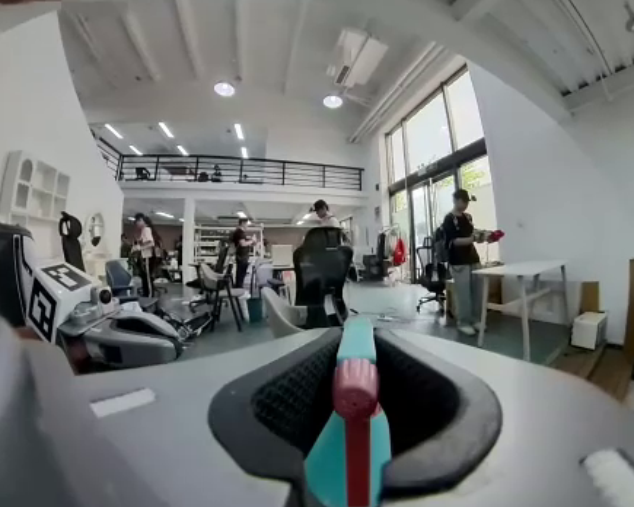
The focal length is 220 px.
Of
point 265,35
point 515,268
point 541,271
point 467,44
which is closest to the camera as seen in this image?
point 467,44

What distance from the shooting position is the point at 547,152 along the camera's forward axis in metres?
1.588

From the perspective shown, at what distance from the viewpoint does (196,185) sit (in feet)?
19.053

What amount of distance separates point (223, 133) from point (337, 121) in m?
3.850

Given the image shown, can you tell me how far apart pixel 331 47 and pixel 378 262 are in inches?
230.27

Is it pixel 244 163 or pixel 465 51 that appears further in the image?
pixel 244 163

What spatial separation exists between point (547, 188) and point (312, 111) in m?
6.808

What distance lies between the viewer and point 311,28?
3.549 meters

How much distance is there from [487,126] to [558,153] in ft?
4.156

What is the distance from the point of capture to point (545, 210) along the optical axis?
1.760 metres

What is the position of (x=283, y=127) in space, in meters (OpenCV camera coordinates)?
(-1.183, -3.912, 6.283)

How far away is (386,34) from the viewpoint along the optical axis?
3210 mm

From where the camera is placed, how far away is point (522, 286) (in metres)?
1.269

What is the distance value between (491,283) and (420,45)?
16.244 feet

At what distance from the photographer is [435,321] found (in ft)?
8.562

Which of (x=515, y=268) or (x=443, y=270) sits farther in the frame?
(x=443, y=270)

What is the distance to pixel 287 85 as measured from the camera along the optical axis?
552.3 centimetres

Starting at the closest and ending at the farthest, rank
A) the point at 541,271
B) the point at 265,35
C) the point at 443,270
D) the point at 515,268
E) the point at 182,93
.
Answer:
the point at 541,271 → the point at 515,268 → the point at 443,270 → the point at 265,35 → the point at 182,93

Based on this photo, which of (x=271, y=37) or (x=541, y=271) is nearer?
(x=541, y=271)

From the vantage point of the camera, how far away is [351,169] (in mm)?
6744

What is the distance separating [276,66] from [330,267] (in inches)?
249.11

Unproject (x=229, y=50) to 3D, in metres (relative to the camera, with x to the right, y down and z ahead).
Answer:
(-2.648, -5.258, 4.365)

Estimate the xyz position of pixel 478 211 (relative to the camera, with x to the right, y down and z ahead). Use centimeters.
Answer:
(277.9, -65.0, 310.6)
